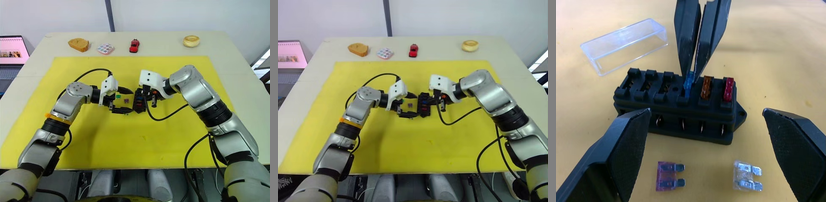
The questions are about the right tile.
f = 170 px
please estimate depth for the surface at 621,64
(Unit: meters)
0.199

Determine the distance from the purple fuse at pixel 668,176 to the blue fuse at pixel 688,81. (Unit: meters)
0.071

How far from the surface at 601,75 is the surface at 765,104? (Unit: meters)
0.179

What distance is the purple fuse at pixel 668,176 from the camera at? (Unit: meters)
0.116

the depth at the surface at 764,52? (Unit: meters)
0.211

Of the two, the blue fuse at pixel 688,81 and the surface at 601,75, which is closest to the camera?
blue fuse at pixel 688,81

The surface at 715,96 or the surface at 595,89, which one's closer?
surface at 715,96

